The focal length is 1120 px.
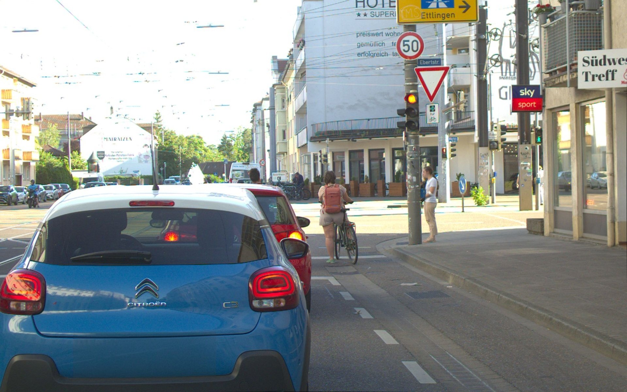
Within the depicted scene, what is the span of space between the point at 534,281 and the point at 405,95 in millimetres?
60213

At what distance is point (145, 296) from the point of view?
5537mm

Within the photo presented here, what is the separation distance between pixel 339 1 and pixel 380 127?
343 inches

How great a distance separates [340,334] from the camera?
11132mm

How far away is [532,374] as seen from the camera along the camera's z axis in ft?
28.4

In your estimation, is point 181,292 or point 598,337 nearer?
point 181,292

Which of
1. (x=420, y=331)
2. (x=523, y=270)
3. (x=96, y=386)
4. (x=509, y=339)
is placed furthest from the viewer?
(x=523, y=270)

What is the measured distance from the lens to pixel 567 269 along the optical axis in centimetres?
1583

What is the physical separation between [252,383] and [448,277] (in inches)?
456

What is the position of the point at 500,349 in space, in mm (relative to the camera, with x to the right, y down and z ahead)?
(1699, 1402, 10053)

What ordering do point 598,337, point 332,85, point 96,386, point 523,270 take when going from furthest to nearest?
1. point 332,85
2. point 523,270
3. point 598,337
4. point 96,386

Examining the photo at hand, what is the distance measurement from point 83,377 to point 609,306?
24.9 feet

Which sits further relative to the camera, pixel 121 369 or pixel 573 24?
pixel 573 24

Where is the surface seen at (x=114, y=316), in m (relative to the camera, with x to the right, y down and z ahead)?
(-0.98, 0.62, 5.57)

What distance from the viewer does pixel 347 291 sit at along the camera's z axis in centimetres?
1546

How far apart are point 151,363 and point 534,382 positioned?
12.7 ft

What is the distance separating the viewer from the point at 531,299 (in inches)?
496

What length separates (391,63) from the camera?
243ft

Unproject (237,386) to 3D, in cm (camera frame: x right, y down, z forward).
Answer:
(-37, 96, 557)

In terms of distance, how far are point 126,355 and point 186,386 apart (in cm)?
33

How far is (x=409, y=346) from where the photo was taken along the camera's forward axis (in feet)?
34.0

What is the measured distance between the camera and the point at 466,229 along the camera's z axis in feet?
97.0

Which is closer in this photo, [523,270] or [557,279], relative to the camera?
[557,279]
